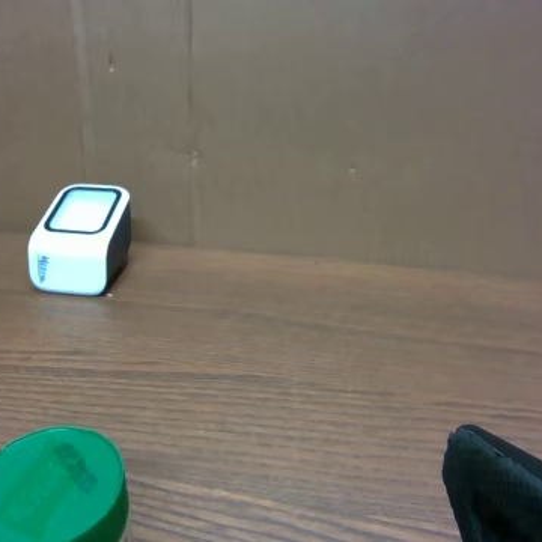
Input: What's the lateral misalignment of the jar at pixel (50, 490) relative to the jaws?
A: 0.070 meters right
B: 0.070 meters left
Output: B
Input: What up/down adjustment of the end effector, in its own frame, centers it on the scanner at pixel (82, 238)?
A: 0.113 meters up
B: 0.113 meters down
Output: B
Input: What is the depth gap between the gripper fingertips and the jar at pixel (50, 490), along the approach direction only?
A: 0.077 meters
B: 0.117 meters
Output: A
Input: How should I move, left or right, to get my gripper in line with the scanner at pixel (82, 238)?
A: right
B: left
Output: B
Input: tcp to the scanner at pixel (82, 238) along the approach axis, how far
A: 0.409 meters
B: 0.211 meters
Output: A
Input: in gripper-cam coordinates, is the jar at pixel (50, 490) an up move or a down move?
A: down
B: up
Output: A
